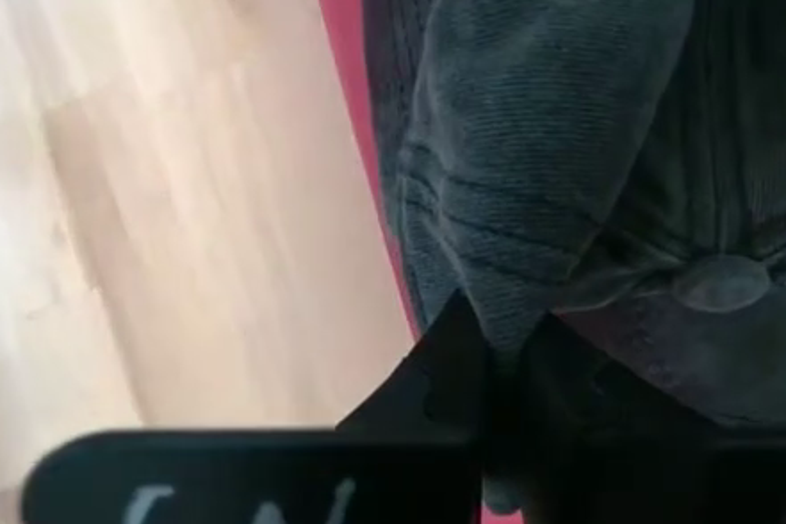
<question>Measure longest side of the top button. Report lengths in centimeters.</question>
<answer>2.4 centimetres.</answer>
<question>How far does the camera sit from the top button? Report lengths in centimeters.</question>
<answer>13.6 centimetres.</answer>
